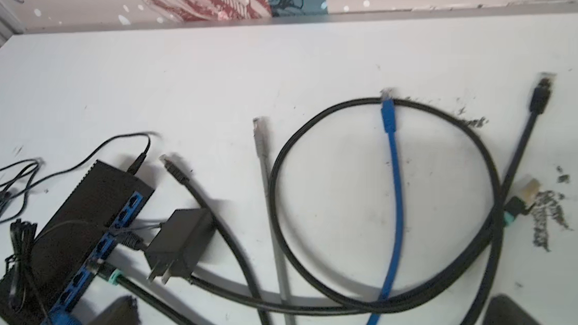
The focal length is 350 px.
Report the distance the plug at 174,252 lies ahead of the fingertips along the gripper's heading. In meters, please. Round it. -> 0.14 meters or so.
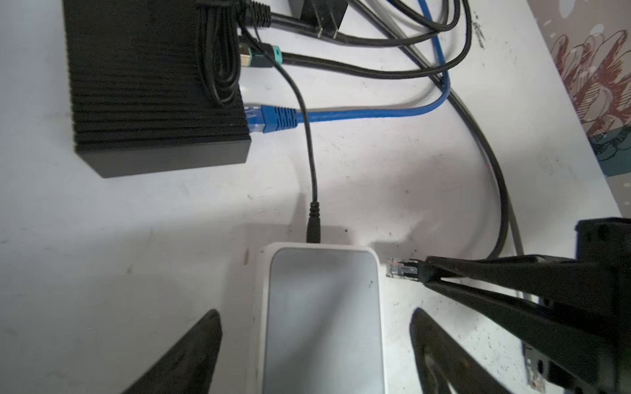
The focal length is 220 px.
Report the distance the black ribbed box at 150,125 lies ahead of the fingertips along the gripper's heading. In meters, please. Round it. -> 0.03 meters or so.
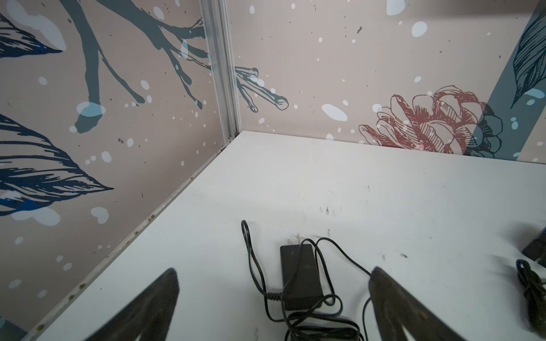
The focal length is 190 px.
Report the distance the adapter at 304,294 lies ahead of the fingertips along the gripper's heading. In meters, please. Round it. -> 0.04 meters or so.
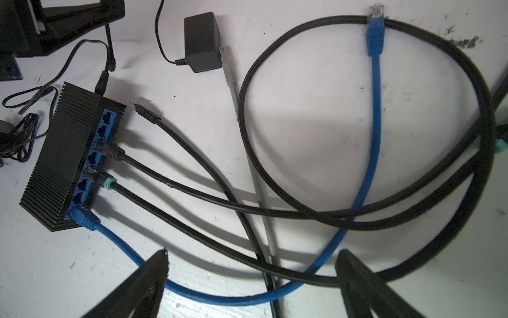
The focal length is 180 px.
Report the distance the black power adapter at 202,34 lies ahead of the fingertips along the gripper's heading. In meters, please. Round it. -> 0.16 meters or so.
